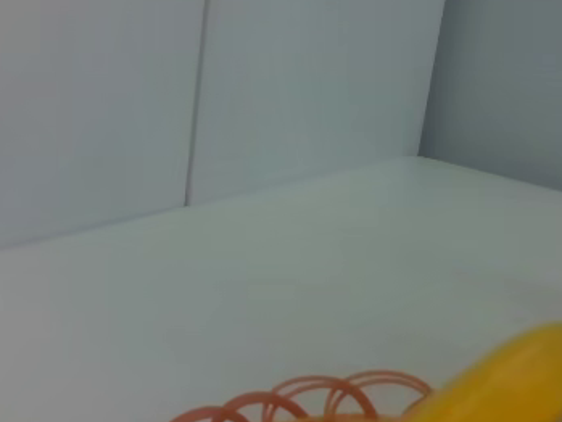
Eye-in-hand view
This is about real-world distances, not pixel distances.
the spot at (401, 145) ↔ the spot at (70, 281) distance: 54.5 centimetres.
the spot at (326, 206) ↔ the spot at (150, 34) distance: 22.2 centimetres.
the spot at (89, 189) ↔ the spot at (61, 282) distance: 10.7 centimetres.
depth offset the spot at (401, 145) relative to the spot at (150, 34): 37.5 centimetres.
